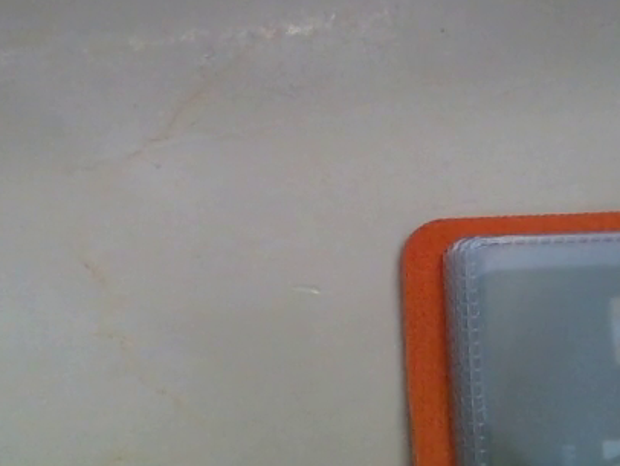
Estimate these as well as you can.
camera to the spot at [22, 439] distance pls
Answer in millimeters. approximately 91 mm
How much distance separates the camera from the spot at [448, 449] in millimeters? approximately 100 mm
What distance is there between the spot at [72, 343] and the spot at [22, 439] in millimeters? approximately 17 mm
What depth would a depth sensor at the camera report for the spot at [188, 25] in millimeters? approximately 107 mm
If I'm looking through this camera, how far away is the spot at [162, 148] in millimeters? approximately 103 mm
Report the depth value at the spot at [490, 90]. Answer in millimeters. approximately 113 mm
